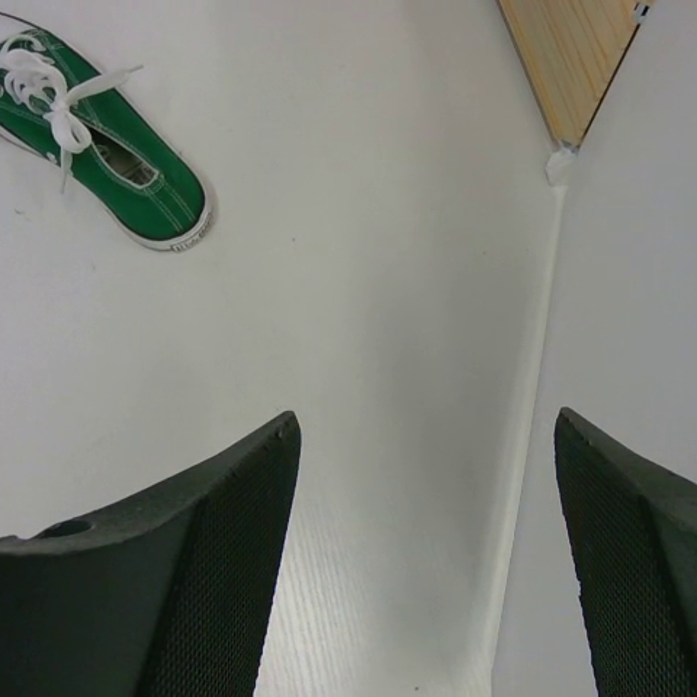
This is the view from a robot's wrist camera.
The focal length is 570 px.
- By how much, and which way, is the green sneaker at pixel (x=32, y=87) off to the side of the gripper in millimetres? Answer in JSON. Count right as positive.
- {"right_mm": -272}
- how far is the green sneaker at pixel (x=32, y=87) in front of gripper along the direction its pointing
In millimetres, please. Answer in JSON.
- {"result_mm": 308}
